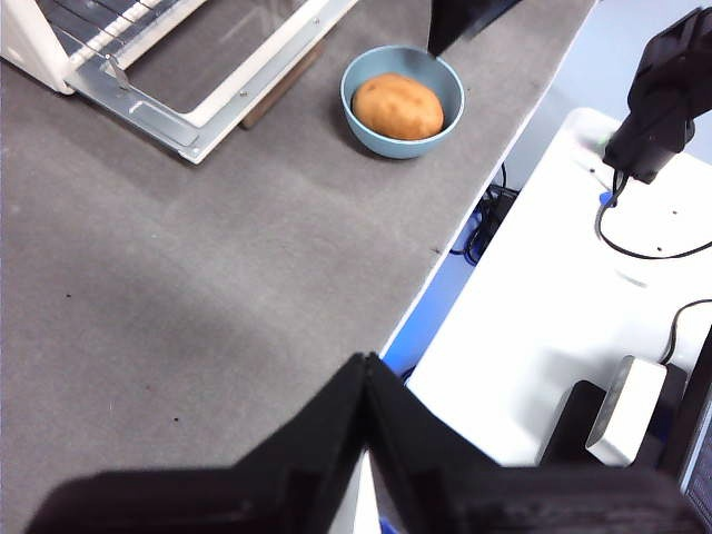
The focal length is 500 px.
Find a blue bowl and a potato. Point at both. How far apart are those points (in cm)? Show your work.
Blue bowl: at (412, 61), depth ≈ 51.8 cm
Potato: at (394, 105), depth ≈ 48.2 cm
Gap in the image plane ≈ 5.9 cm
Depth gap = 51.8 - 48.2 = 3.6 cm
Distance = √(gap in the image plane² + depth gap²) = √(5.9² + 3.6²) = 6.9 cm
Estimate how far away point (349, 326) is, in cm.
44.6
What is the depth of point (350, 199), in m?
0.50
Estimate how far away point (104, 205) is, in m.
0.47
